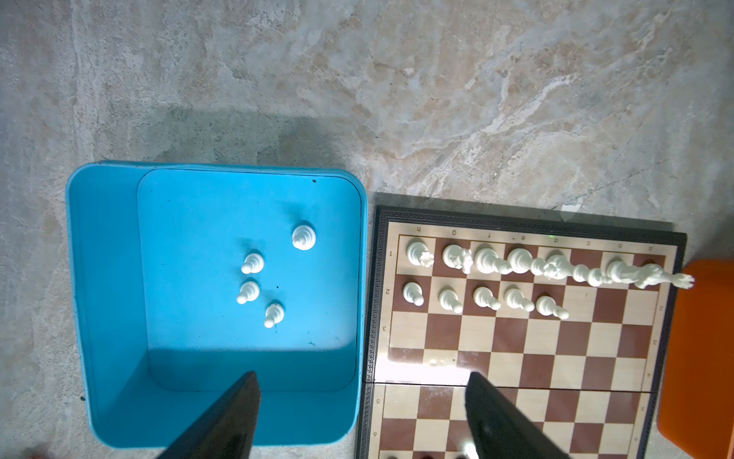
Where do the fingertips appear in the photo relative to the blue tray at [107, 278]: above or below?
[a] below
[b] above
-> [a]
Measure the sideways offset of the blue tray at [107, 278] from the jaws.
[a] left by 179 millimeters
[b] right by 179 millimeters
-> [a]
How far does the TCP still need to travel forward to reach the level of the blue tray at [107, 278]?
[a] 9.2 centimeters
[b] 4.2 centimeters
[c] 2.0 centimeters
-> [a]
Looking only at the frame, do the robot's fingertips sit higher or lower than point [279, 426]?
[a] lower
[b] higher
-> [b]
